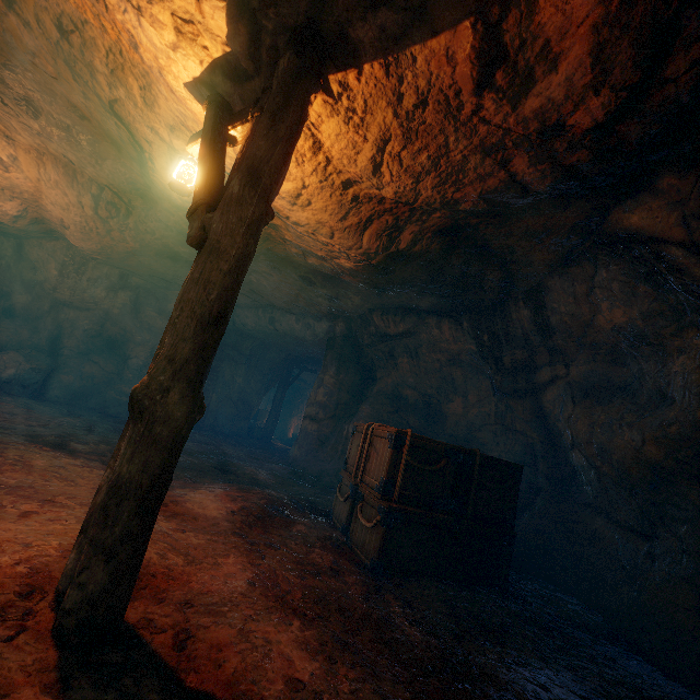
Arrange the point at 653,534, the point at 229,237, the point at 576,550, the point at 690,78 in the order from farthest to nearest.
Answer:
the point at 576,550 → the point at 653,534 → the point at 690,78 → the point at 229,237

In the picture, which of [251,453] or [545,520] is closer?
[545,520]

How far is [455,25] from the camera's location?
2.81 metres

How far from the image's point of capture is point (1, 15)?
444 centimetres

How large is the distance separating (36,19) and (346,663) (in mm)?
7570

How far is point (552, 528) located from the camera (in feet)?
20.7

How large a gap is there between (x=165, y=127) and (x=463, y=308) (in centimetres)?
686

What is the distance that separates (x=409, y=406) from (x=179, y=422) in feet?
30.3

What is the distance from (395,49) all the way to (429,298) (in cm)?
575

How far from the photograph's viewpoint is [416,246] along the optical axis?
6.08 meters

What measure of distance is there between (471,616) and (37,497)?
467 cm

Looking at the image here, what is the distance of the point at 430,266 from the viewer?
680 centimetres

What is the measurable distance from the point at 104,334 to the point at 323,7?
13.7m

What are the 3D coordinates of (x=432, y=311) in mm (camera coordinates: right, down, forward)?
(2210, -1039, 9367)

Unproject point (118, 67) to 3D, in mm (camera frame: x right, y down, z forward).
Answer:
(-2977, -3638, 4504)

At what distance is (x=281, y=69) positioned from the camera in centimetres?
292

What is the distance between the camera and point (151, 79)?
4.39 m

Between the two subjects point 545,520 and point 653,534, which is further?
point 545,520

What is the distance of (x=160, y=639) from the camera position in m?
2.19

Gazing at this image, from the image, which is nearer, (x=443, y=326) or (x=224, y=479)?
(x=224, y=479)

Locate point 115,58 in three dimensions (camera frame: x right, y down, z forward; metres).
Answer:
(-2.95, -3.66, 4.40)

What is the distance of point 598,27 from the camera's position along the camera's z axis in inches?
102

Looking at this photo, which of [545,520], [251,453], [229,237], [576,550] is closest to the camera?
[229,237]
